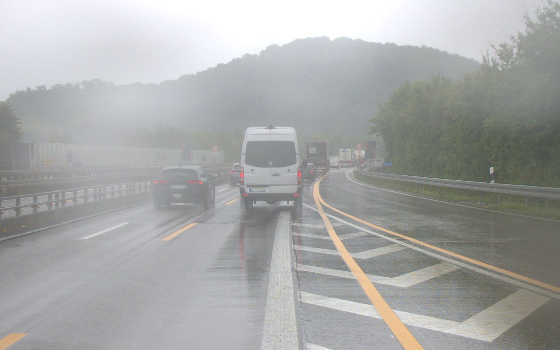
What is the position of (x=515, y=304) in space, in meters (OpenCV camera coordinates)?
(2.54, 1.39, 11.69)

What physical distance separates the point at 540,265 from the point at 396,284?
1376cm

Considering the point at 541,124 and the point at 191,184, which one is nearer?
the point at 191,184

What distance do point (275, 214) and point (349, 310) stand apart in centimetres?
2215

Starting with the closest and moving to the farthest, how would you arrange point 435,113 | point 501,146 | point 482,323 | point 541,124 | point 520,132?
point 482,323
point 541,124
point 520,132
point 501,146
point 435,113

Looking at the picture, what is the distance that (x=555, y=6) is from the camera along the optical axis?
3978cm

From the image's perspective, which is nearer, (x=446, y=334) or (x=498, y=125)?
(x=446, y=334)

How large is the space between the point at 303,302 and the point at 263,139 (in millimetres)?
21651

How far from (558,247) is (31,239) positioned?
12556 millimetres

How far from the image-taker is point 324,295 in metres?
12.4

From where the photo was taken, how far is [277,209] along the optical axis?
110 ft

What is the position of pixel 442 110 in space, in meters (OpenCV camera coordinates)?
(10.51, -4.17, 70.29)

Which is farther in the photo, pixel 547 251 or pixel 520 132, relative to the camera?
pixel 520 132

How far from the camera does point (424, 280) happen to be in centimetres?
1412

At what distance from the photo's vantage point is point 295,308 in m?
11.4

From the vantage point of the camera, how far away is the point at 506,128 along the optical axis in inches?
1965

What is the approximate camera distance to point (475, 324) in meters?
10.2

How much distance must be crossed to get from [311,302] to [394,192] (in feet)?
184

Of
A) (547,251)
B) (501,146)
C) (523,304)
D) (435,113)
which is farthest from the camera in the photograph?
(435,113)

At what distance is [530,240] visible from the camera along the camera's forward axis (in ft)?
88.2

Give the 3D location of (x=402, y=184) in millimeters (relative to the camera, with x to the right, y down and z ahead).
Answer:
(7176, 563, 63774)

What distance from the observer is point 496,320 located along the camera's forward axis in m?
10.6

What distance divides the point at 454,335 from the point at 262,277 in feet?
77.5
